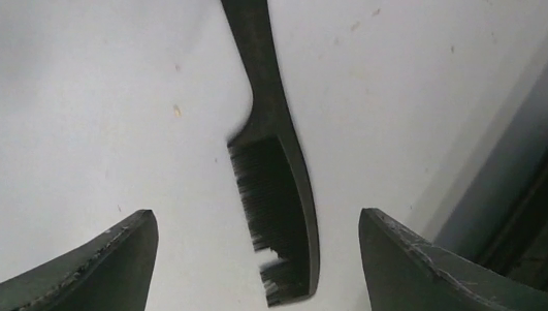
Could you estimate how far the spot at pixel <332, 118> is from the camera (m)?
Somewhere near 0.216m.
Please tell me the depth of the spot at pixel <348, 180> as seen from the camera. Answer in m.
Its depth is about 0.236m.
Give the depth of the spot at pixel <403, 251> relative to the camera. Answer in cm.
10.3cm, roughly.
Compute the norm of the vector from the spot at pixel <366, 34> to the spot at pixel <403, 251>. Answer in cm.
~12.6cm
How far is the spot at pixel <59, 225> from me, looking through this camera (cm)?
About 20.0cm.
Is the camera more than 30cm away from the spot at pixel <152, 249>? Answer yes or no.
No
